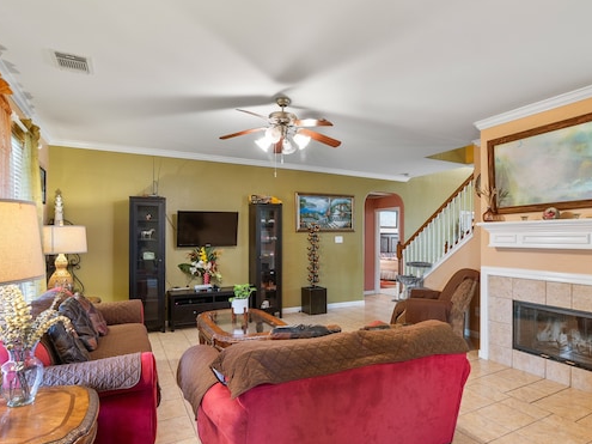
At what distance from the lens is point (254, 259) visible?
5.93 metres

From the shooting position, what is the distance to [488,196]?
3984mm

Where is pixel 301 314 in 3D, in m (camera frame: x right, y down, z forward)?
(0.11, 1.66, 6.37)

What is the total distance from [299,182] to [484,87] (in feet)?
12.6

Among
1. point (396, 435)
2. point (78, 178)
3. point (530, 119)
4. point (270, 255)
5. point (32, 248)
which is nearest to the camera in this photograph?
point (32, 248)

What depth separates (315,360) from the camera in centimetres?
168

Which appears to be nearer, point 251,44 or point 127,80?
point 251,44

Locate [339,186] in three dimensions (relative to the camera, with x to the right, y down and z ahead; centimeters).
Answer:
(85, -69, 696)

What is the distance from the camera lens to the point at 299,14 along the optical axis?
2139mm

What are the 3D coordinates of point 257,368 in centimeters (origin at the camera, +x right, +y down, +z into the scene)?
(-17, 64, 156)

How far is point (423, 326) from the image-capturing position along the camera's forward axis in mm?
2082

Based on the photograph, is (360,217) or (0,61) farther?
(360,217)

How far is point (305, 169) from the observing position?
21.7 ft

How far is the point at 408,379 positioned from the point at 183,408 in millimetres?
1951

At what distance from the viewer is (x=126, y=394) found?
211 centimetres

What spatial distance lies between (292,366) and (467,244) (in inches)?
164

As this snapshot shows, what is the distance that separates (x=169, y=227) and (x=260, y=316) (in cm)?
246

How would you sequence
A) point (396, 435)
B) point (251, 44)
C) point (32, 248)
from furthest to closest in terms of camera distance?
1. point (251, 44)
2. point (396, 435)
3. point (32, 248)

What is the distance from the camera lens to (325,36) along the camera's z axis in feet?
7.68

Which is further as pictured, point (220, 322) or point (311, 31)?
point (220, 322)

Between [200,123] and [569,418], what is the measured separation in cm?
445

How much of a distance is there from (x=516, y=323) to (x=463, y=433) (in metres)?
1.75

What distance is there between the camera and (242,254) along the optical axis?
6.02m
